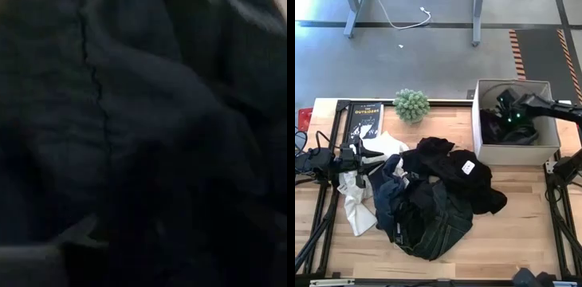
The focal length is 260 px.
The depth at pixel (220,174) is 5.0 inches.
Pixel (164,65) lies at a distance from the dark cloth at (147,120) of about 1.2 inches.
The dark cloth at (147,120) appears at a camera distance of 5.3 inches.
The distance between the camera and pixel (237,169) comes out to 4.9 inches.
The estimated distance from pixel (256,104) to pixel (150,88) is 2.2 inches.
The distance between the lens and pixel (164,65) is 5.4 inches.
The estimated distance from pixel (237,169) to pixel (36,226) is 4.3 inches.
From the lens, pixel (150,88) is about 5.4 inches away.
